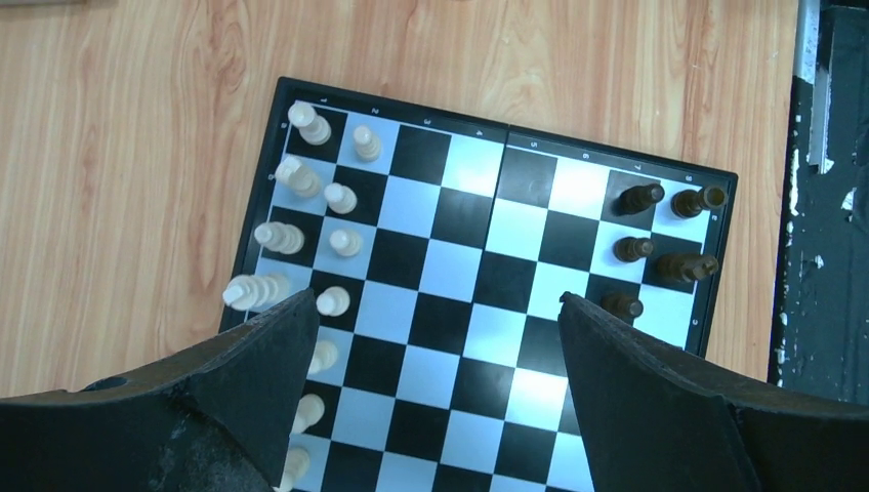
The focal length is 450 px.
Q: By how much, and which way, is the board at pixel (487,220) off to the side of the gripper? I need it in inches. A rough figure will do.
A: Approximately 1 in to the right.
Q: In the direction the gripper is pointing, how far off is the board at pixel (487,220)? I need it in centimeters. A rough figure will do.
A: Approximately 10 cm.
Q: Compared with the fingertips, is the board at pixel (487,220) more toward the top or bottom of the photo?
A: The board at pixel (487,220) is nearer the top of the photo than the fingertips.
